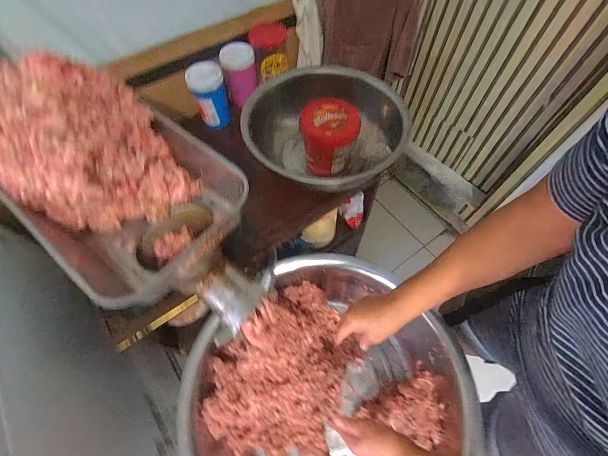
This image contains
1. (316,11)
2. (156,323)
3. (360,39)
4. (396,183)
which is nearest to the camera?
(156,323)

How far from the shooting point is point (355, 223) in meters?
0.946

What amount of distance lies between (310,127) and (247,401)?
0.605 m

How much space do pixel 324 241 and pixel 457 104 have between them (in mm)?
846

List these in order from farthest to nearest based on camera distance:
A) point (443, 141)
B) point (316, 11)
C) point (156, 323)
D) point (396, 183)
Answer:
point (396, 183)
point (443, 141)
point (316, 11)
point (156, 323)

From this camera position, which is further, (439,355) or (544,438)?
(439,355)

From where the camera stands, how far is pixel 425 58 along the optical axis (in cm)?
116.8

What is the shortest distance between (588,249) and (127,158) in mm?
476

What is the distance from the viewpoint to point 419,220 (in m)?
1.444

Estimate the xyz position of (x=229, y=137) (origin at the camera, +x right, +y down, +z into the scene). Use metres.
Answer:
(-0.223, -0.272, 0.871)

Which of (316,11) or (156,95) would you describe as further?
(316,11)

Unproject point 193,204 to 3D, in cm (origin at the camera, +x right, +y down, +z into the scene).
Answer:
(-15.8, -3.4, 41.4)

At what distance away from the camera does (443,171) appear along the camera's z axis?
1.391 m

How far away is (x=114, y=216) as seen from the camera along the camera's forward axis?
38.1 centimetres

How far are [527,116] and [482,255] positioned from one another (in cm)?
95.3

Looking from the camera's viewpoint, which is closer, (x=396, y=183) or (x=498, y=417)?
(x=498, y=417)

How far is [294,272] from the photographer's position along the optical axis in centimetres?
74.9

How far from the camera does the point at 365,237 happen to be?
140.0cm

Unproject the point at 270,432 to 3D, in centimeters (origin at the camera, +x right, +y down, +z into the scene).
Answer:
(-7.9, 47.7, 67.6)

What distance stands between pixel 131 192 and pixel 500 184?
4.059 feet

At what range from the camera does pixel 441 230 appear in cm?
141.4

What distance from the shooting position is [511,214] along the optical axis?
37.3 cm

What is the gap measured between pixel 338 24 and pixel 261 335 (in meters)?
1.006
